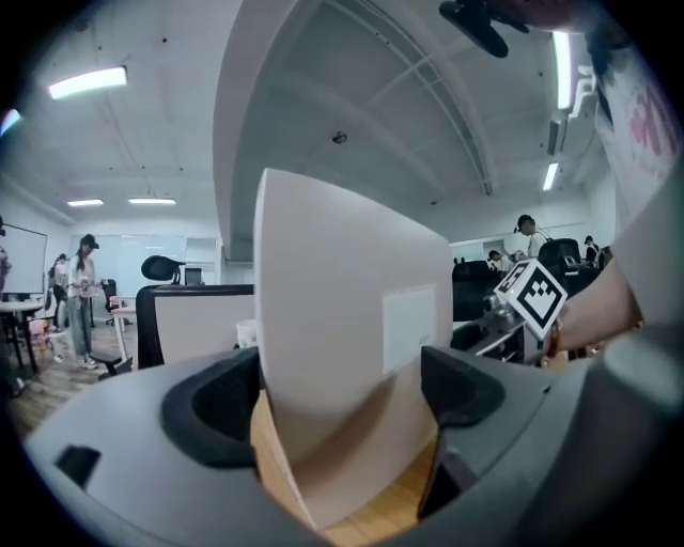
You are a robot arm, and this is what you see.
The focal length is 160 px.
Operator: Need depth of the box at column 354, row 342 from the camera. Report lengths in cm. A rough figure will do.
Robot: Approximately 10 cm.
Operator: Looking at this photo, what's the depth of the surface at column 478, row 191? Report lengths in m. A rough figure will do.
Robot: Approximately 3.35 m.
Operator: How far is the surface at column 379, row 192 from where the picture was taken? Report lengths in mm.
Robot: Approximately 3889 mm.
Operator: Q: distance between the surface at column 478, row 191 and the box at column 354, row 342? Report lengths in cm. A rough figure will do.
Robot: Approximately 539 cm.
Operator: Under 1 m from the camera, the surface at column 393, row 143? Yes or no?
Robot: No.
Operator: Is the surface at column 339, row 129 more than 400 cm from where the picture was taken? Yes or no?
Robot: No.
